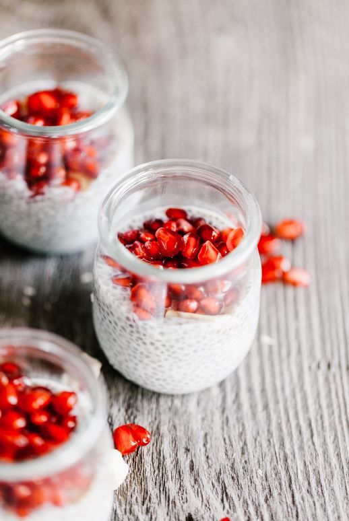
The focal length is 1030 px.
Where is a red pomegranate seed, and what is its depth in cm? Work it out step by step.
Location: (34, 399)
Opposite edges: (19, 405), (51, 393)
Span in the image = √((51 - 19)² + (405 - 393)²) = 34 px
True span ≈ 1.3 cm
Depth = focal length × true span / span in the image = 1030 × 1.3 / 34 = 39.4 cm
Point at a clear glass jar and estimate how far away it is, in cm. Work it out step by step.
Location: (222, 283)
Opposite edges: (172, 392), (182, 161)
Span in the image = √((182 - 172)² + (392 - 161)²) = 231 px
True span ≈ 9.2 cm
Depth = focal length × true span / span in the image = 1030 × 9.2 / 231 = 41.0 cm
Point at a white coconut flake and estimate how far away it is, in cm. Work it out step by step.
Location: (118, 468)
Opposite edges: (116, 449), (118, 487)
Span in the image = √((118 - 116)² + (487 - 449)²) = 38 px
True span ≈ 1.5 cm
Depth = focal length × true span / span in the image = 1030 × 1.5 / 38 = 40.7 cm
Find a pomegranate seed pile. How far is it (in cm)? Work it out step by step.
Location: (277, 260)
Opposite edges: (278, 222), (285, 283)
Span in the image = √((285 - 278)² + (283 - 222)²) = 61 px
True span ≈ 2.9 cm
Depth = focal length × true span / span in the image = 1030 × 2.9 / 61 = 49.0 cm
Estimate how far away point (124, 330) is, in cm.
41.1
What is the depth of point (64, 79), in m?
0.502
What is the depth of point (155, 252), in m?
0.413
